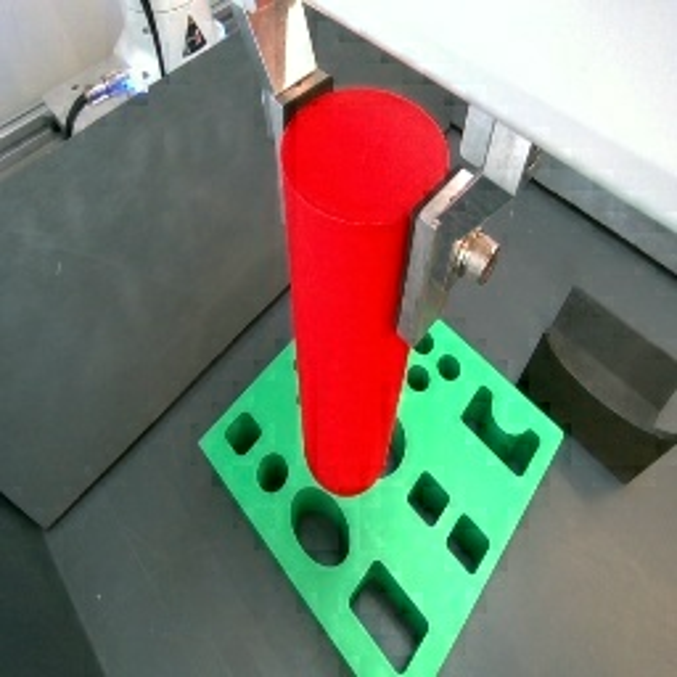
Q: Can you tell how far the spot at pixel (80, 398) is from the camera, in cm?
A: 37.8 cm
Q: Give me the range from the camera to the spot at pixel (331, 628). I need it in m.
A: 0.299 m
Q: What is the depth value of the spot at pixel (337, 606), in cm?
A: 30.5 cm
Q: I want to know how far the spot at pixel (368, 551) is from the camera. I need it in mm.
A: 323 mm
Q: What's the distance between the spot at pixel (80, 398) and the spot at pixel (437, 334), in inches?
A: 13.4 in
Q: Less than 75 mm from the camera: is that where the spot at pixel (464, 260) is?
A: no
